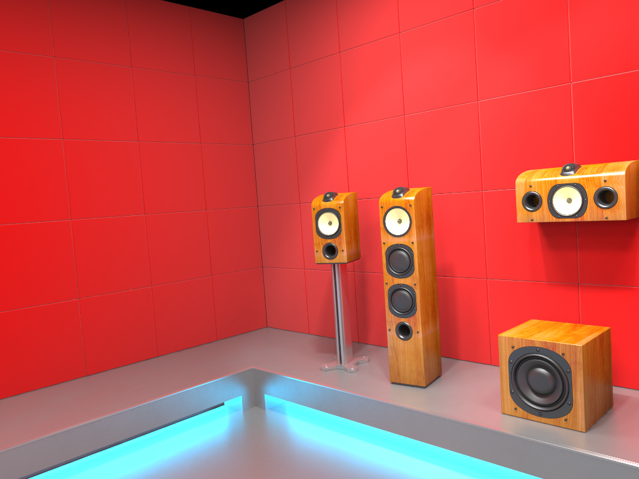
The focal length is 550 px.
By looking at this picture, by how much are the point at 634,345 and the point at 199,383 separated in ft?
7.52

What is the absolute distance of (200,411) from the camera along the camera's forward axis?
11.2 feet

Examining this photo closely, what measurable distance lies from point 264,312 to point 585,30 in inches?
120

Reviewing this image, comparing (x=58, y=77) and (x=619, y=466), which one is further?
(x=58, y=77)

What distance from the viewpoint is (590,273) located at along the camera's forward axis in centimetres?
274

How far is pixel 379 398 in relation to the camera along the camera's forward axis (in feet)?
9.07

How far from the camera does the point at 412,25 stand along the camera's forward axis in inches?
131

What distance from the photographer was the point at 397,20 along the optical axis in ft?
11.1

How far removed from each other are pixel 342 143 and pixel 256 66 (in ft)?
3.62

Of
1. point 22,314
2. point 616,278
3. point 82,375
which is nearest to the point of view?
point 616,278

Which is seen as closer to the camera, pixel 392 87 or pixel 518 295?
pixel 518 295

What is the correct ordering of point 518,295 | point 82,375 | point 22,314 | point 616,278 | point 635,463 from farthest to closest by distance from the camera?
point 82,375 > point 22,314 > point 518,295 > point 616,278 > point 635,463

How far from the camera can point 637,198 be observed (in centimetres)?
251

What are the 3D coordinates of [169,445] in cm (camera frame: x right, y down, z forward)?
(-81, 111, 299)

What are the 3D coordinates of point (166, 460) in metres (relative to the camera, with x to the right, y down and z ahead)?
(-0.78, 1.12, 2.81)

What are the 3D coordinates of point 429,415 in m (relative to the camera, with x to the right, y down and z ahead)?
(0.50, 0.81, 2.55)

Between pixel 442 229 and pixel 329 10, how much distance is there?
1.71m

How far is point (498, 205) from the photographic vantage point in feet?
10.0

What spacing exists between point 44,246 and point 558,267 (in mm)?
2939

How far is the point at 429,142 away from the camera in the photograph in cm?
332

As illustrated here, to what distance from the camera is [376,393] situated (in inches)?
112

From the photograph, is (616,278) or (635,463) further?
(616,278)

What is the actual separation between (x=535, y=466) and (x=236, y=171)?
3.00m
